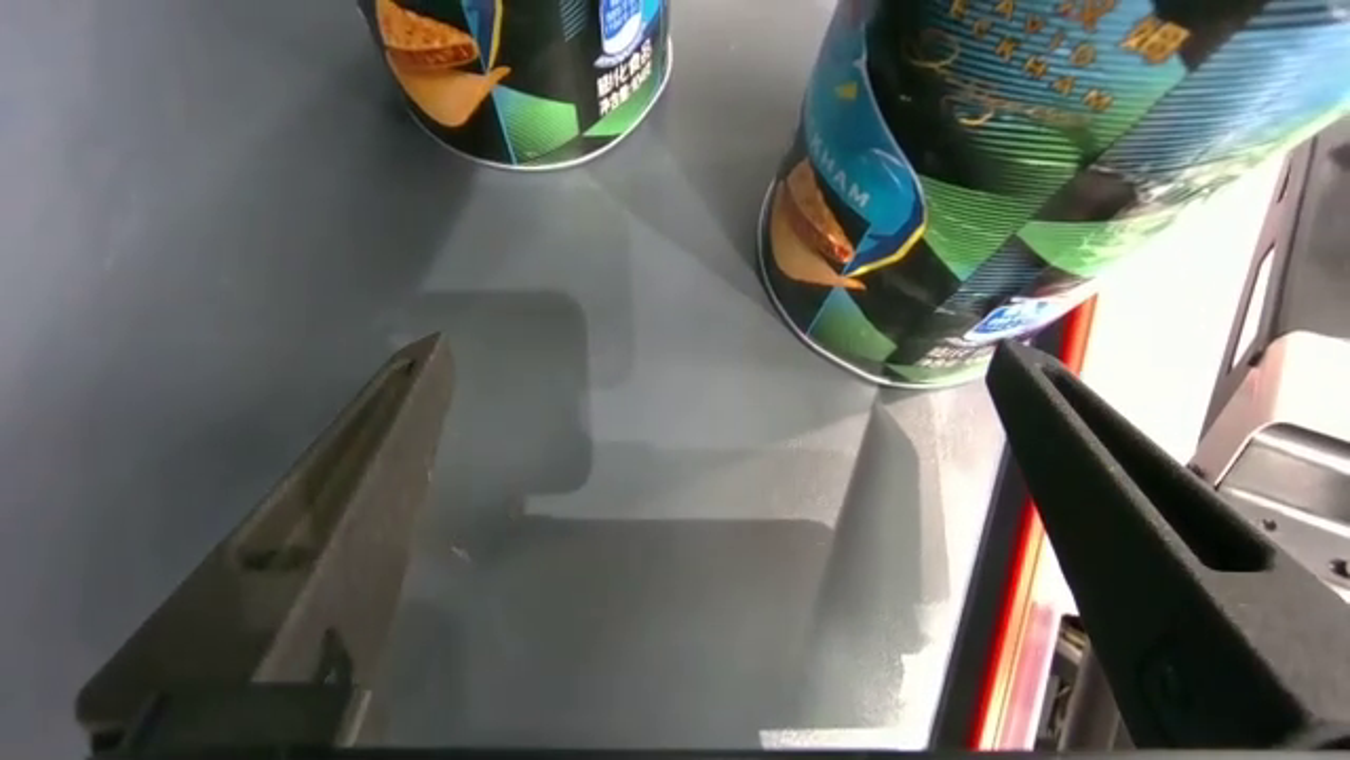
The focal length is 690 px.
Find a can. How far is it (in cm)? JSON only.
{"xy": [532, 77], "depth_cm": 13.2}
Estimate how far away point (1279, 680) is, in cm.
6.7
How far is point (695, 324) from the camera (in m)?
0.15
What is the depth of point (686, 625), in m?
0.13
